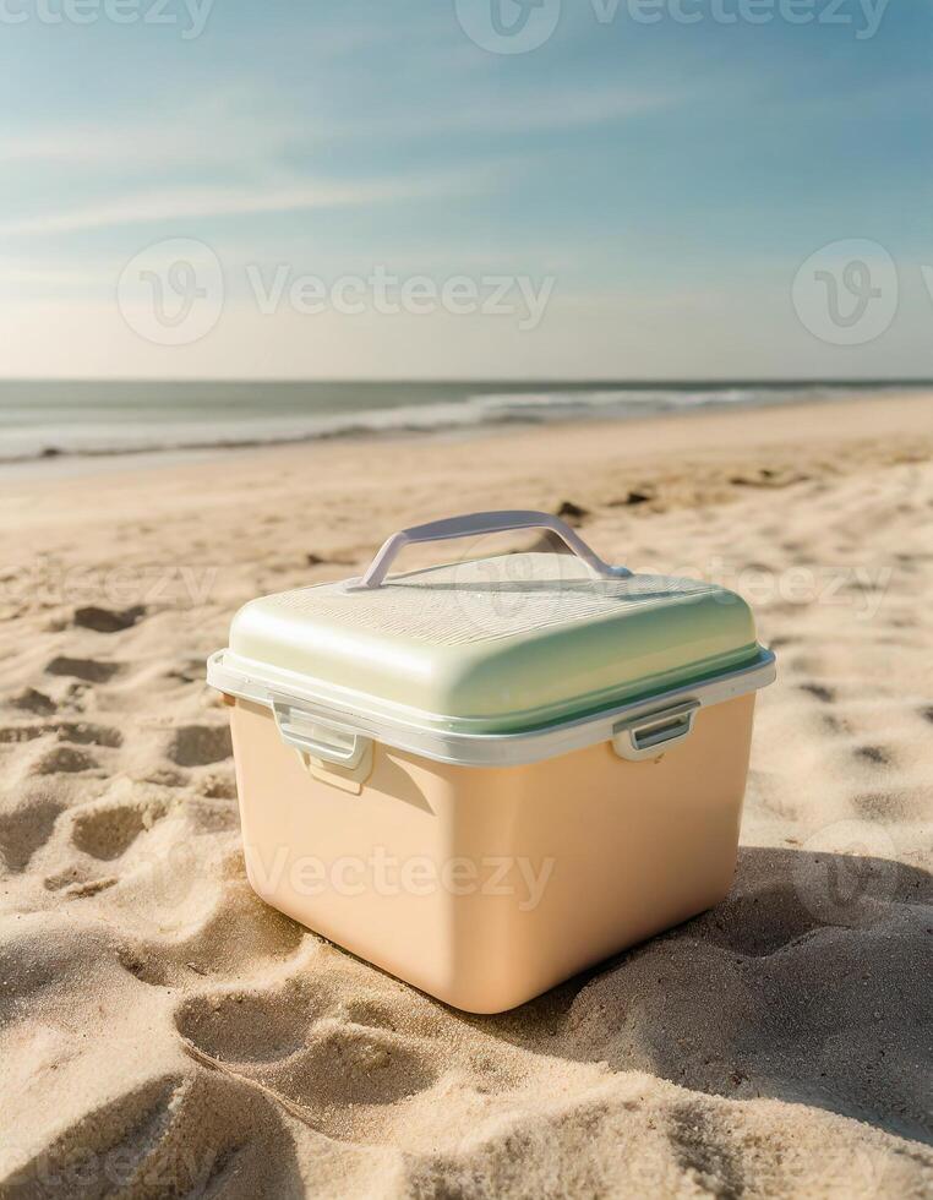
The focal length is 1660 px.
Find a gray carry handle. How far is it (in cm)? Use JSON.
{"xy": [483, 527], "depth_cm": 120.3}
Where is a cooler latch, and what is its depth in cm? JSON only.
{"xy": [320, 736], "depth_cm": 115.0}
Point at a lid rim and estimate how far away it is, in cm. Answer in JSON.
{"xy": [481, 743], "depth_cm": 104.5}
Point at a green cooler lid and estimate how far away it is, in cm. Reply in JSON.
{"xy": [498, 633], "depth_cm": 108.7}
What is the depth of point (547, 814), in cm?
109.4
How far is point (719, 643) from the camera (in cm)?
119.5
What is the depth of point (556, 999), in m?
1.161
